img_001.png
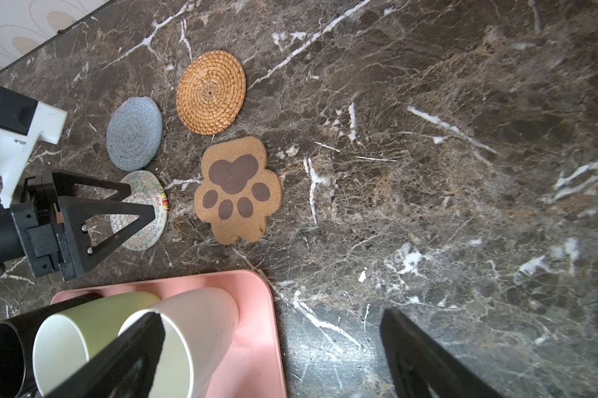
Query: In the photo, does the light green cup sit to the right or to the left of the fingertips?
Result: left
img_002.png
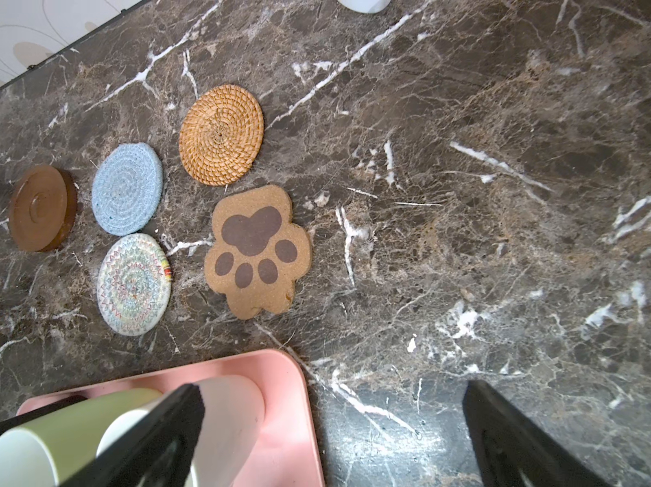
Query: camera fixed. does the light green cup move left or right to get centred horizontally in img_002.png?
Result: right
